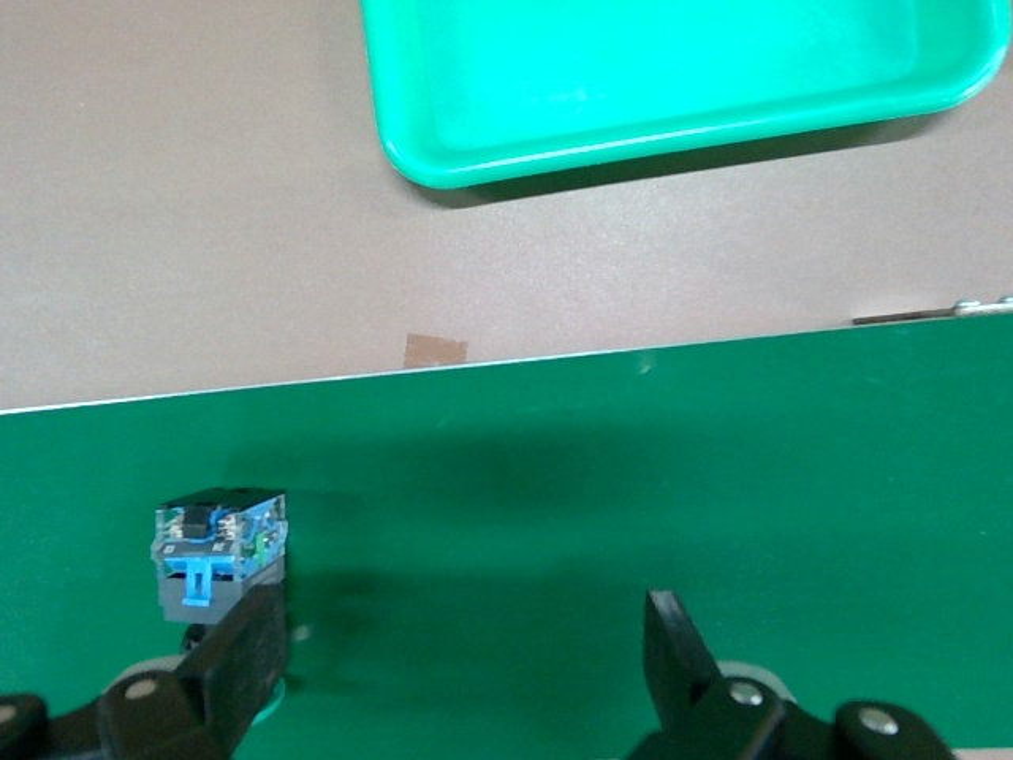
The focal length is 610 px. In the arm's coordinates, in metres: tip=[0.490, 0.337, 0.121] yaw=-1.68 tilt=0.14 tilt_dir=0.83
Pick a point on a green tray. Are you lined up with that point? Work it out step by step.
Green tray: at (491, 87)
Spot straight below the gripper: (496, 543)
Gap right in the image: about -0.008 m
Gap up in the image: about 0.189 m
Image right, in the arm's axes = (cos(yaw), sin(yaw)) = (cos(-1.68), sin(-1.68)) = (-0.109, -0.994)
Image up, in the arm's axes = (-sin(yaw), cos(yaw)) = (0.994, -0.109)
Move = gap right * image right + gap up * image up = -0.008 * (-0.109, -0.994) + 0.189 * (0.994, -0.109) = (0.189, -0.013) m
Goal = tip + move = (0.490, 0.337) + (0.189, -0.013) = (0.679, 0.324) m
Length of the move = sqrt(0.189^2 + (-0.013)^2) = 0.189 m
Lined up (within 0.02 m)? 0.189 >= 0.02, so no
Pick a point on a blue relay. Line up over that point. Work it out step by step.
Blue relay: at (219, 537)
Spot straight below the gripper: (496, 543)
Gap right in the image: about -0.086 m
Gap up in the image: about 0.010 m
Image right, in the arm's axes = (cos(yaw), sin(yaw)) = (cos(-1.68), sin(-1.68)) = (-0.109, -0.994)
Image up, in the arm's axes = (-sin(yaw), cos(yaw)) = (0.994, -0.109)
Move = gap right * image right + gap up * image up = -0.086 * (-0.109, -0.994) + 0.010 * (0.994, -0.109) = (0.019, 0.084) m
Goal = tip + move = (0.490, 0.337) + (0.019, 0.084) = (0.509, 0.421) m
Length of the move = sqrt(0.019^2 + 0.084^2) = 0.086 m
Already lined up (within 0.02 m)? 0.086 >= 0.02, so no
